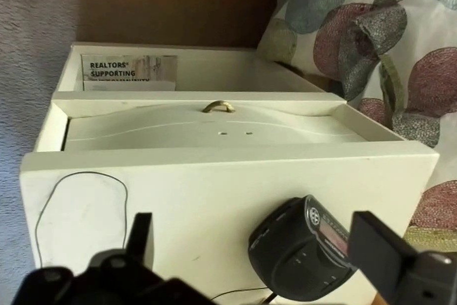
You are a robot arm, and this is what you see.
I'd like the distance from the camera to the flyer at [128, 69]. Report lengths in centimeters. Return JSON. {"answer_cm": 91.3}
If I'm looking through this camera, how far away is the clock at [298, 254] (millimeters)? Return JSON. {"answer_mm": 392}
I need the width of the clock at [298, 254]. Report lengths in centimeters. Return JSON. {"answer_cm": 11.1}
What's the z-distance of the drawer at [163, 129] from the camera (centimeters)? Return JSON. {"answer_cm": 49.7}
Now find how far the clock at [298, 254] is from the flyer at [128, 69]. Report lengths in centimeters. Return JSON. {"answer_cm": 68.2}
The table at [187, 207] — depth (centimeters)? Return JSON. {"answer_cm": 39.0}
